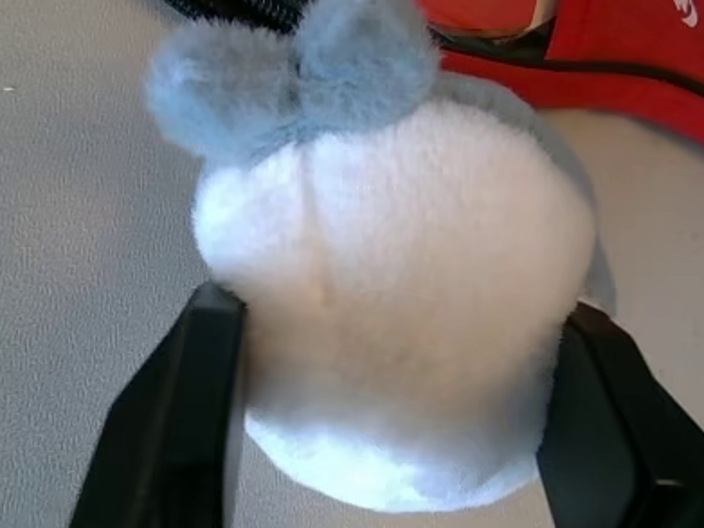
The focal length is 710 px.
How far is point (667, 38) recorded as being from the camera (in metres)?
0.20

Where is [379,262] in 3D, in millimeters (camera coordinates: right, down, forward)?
(4, 0, 106)

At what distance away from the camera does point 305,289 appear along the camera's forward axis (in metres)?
0.11

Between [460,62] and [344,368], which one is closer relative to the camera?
[344,368]

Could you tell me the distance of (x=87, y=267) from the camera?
143 mm

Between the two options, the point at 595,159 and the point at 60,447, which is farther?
the point at 595,159

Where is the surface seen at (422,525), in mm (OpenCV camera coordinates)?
(17, 65, 176)

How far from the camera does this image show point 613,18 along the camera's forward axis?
19.5 centimetres

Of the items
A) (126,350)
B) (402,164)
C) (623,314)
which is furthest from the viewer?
(623,314)

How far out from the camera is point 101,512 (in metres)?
0.07

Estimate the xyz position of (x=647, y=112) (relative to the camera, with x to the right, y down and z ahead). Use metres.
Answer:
(0.086, -0.044, 0.210)

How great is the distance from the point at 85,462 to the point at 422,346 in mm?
74

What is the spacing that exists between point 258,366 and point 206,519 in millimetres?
33

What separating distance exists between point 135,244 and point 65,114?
3.1cm

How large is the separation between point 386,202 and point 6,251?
8.0cm

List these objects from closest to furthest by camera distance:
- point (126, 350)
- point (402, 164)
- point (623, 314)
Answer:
point (402, 164) → point (126, 350) → point (623, 314)

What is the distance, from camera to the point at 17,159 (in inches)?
5.56

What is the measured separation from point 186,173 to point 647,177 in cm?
14.2

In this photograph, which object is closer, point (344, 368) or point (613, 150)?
point (344, 368)

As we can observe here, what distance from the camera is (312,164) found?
10.4cm

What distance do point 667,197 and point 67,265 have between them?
17.5 cm

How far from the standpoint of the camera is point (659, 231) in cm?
21.8

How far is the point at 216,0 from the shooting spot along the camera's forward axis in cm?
15.4
